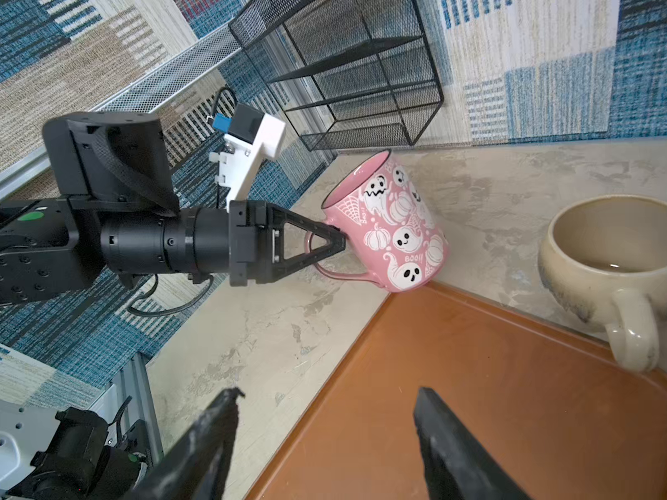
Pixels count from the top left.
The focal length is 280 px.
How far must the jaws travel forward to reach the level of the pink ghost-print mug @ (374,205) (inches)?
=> 7.0 inches
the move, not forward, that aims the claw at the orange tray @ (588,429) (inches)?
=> 8.2 inches to the right; 5.2 inches down
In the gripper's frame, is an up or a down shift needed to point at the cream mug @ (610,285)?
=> down
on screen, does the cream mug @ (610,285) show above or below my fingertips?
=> above
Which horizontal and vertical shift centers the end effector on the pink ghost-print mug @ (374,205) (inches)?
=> 1.8 inches to the right; 0.2 inches up
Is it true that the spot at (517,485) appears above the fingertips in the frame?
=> no
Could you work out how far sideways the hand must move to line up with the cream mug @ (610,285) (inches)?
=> 8.4 inches to the right
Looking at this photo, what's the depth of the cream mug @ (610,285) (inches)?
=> 8.2 inches
